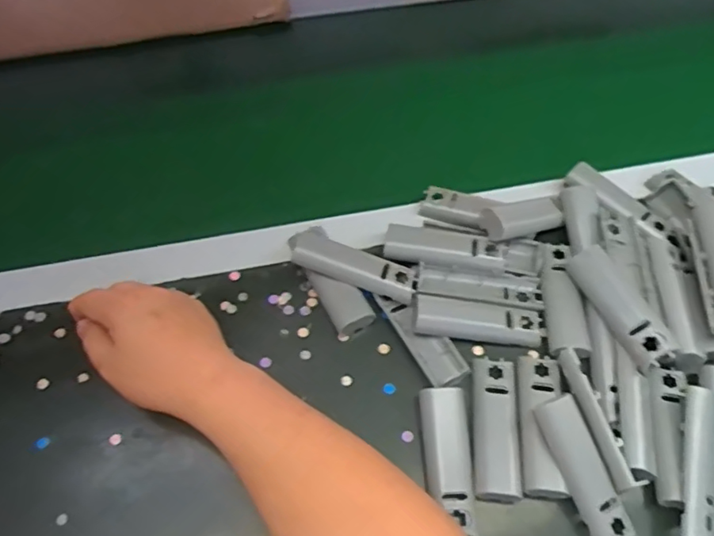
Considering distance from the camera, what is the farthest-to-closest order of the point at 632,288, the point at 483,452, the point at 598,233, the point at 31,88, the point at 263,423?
the point at 31,88
the point at 598,233
the point at 632,288
the point at 483,452
the point at 263,423

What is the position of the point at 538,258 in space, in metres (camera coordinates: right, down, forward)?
(0.156, -0.008, 0.489)

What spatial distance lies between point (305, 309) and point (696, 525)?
318 mm

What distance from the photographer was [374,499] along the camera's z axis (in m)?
0.333

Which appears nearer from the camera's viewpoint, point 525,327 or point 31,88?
point 525,327

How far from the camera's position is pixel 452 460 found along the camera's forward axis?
405mm

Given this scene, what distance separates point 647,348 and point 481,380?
12.5cm

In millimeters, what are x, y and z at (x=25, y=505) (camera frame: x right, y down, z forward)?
(-230, 165, 395)

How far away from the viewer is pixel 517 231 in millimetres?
484

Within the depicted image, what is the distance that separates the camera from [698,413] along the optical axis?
0.412 meters

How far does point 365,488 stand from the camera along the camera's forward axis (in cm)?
33.6

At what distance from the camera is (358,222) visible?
51.4cm

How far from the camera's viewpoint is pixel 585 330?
1.535ft

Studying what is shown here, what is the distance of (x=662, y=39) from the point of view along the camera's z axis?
3.317 feet

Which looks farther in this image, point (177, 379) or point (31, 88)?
point (31, 88)

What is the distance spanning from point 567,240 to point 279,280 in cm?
25.9

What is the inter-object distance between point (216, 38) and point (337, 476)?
544 millimetres

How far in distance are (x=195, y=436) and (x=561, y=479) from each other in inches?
10.56

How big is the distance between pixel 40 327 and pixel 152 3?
535mm

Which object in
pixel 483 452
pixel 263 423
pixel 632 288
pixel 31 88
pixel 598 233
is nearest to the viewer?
pixel 263 423

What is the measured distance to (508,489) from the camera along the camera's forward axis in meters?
0.395

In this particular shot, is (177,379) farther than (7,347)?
No

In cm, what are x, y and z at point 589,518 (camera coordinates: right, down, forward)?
(15.8, 17.1, 38.8)
